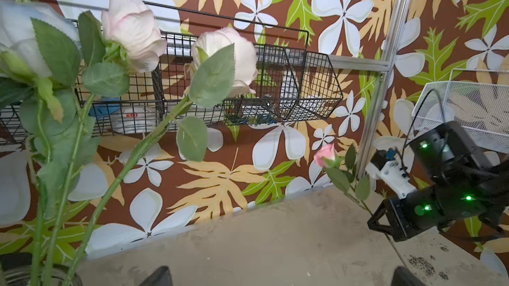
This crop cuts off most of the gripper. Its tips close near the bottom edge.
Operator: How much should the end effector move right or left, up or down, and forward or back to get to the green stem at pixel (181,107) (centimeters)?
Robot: left 9.5, then up 2.2, then forward 14.9
